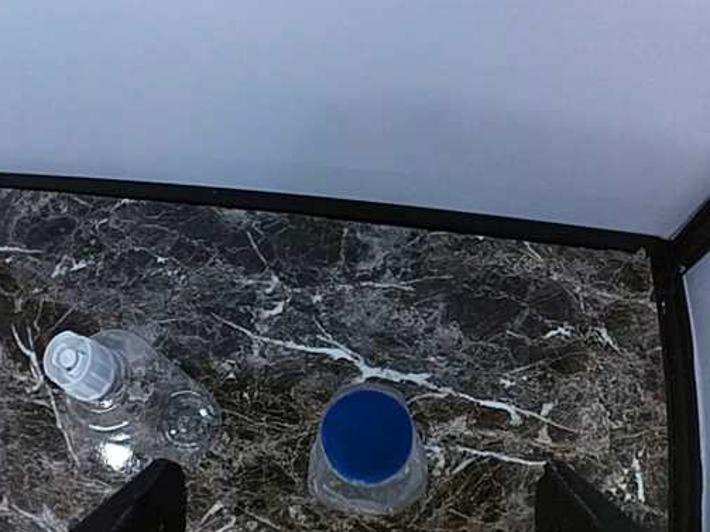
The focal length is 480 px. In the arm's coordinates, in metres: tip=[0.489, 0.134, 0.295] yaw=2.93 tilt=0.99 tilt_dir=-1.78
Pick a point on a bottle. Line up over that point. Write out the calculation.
Bottle: pixel (366, 464)
Going straight down, the gripper lands at: (359, 500)
Gap right in the image: about 0.003 m
Gap up in the image: about 0.012 m
Image right, in the arm's axes = (cos(yaw), sin(yaw)) = (cos(2.93), sin(2.93)) = (-0.978, 0.210)
Image up, in the arm's axes = (-sin(yaw), cos(yaw)) = (-0.210, -0.978)
Move = gap right * image right + gap up * image up = 0.003 * (-0.978, 0.210) + 0.012 * (-0.210, -0.978) = (-0.005, -0.011) m
Target = tip + move = (0.489, 0.134) + (-0.005, -0.011) = (0.484, 0.123) m
Distance to move = sqrt((-0.005)^2 + (-0.011)^2) = 0.012 m
Lined up already (within 0.02 m)? 0.012 < 0.02, so yes
